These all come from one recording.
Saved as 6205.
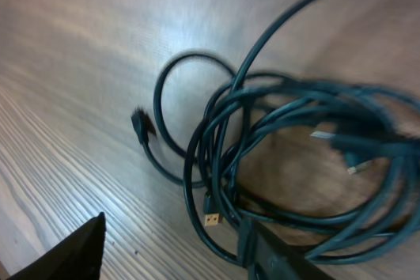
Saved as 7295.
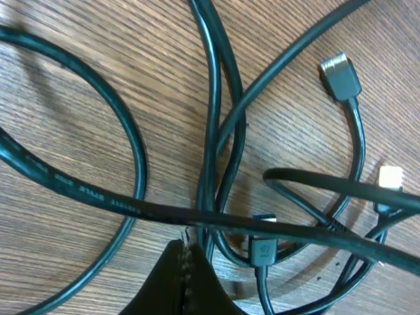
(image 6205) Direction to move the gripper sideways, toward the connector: left.
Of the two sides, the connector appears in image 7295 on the right.
